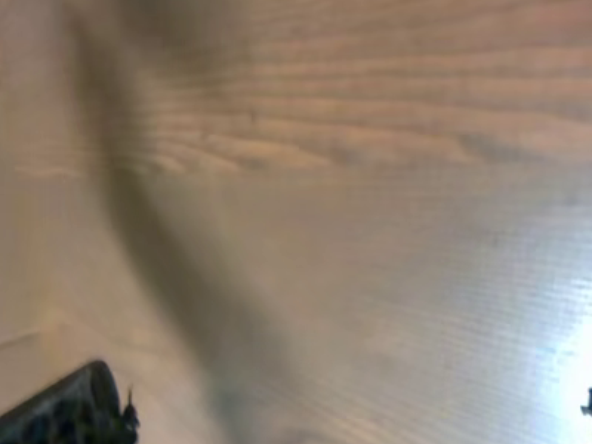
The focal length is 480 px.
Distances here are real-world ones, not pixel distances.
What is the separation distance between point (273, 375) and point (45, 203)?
478 millimetres

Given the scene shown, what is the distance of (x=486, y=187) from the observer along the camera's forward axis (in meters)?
0.20

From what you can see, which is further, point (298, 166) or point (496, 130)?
point (298, 166)

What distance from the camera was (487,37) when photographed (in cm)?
18.6

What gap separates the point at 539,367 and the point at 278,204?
177mm

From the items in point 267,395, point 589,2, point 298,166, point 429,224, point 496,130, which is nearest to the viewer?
point 589,2

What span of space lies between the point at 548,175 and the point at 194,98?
25.6 centimetres

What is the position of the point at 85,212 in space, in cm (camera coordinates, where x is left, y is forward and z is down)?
(24.2, 58.2, -1.2)

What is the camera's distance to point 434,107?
21.2 cm

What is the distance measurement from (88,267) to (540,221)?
558mm

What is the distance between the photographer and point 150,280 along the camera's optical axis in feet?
1.60

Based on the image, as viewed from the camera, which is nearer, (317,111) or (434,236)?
(434,236)

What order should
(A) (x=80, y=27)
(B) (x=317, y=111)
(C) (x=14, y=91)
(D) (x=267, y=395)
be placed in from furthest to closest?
(C) (x=14, y=91), (A) (x=80, y=27), (D) (x=267, y=395), (B) (x=317, y=111)

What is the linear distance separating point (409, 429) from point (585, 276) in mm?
142

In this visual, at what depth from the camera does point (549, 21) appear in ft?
0.55

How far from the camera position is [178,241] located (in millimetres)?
427

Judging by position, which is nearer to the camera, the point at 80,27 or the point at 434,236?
the point at 434,236

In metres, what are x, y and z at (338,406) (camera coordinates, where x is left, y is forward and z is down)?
(-0.028, 0.315, 0.120)

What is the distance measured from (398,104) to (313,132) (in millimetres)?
62

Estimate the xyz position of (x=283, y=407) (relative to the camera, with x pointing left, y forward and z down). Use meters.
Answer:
(0.008, 0.364, 0.138)

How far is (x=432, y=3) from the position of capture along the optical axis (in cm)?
20.1

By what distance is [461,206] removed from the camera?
0.700ft

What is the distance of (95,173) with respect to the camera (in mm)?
529
